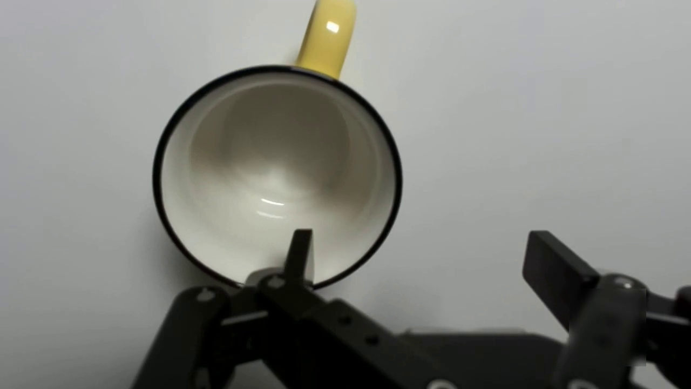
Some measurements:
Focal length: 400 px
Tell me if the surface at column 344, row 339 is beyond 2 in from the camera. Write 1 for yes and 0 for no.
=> 1
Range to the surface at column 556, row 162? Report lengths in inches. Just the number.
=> 10.3
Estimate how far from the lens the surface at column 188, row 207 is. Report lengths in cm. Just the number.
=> 17.2
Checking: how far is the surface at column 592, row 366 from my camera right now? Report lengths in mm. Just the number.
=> 75
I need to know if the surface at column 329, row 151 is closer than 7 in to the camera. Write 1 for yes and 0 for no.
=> 0
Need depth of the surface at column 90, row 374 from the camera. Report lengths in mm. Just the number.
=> 279
